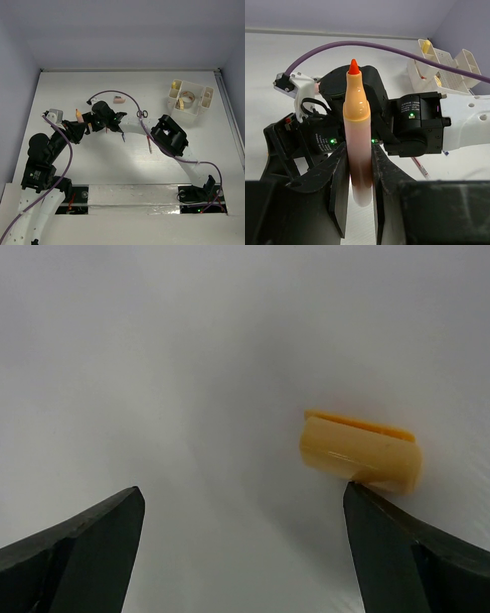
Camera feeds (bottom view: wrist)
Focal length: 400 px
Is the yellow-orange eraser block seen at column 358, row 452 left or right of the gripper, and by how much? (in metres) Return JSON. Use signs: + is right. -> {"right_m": 0.040}
